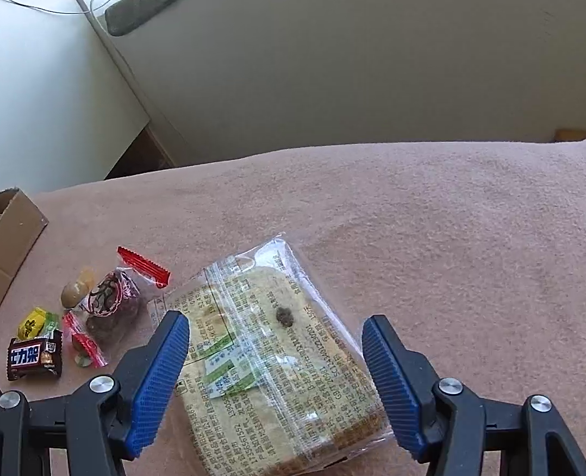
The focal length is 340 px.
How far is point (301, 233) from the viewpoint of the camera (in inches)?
8.46

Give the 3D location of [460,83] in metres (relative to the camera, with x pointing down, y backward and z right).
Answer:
(-0.275, -0.506, 0.306)

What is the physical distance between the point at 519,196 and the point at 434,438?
0.18 metres

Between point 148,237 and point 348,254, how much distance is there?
17.1 centimetres

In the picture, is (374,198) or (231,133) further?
(231,133)

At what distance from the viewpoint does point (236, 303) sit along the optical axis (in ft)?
0.49

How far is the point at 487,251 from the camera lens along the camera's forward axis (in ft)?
0.55

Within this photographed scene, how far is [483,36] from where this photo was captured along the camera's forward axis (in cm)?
42.3

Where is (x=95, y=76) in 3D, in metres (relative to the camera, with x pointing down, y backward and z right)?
(-0.369, -0.602, -0.445)

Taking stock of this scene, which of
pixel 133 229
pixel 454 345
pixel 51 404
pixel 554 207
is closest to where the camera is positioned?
pixel 51 404

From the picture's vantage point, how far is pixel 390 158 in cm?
23.0

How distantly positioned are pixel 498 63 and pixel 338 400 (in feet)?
1.99

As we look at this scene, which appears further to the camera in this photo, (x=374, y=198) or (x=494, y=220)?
(x=374, y=198)

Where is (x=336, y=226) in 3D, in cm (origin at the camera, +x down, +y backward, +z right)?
(-0.7, -20.9, 2.7)

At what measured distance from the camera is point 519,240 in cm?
16.2

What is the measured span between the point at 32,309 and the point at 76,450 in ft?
1.01

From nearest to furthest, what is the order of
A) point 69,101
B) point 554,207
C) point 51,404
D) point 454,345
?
1. point 51,404
2. point 454,345
3. point 554,207
4. point 69,101

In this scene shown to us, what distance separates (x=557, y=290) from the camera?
5.39 inches

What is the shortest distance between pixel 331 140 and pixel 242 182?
454 mm

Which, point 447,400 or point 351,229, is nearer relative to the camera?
point 447,400

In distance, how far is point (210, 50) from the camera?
22.58 inches

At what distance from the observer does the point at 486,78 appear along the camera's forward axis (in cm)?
47.9

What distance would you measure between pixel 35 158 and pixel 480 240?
2.300 ft
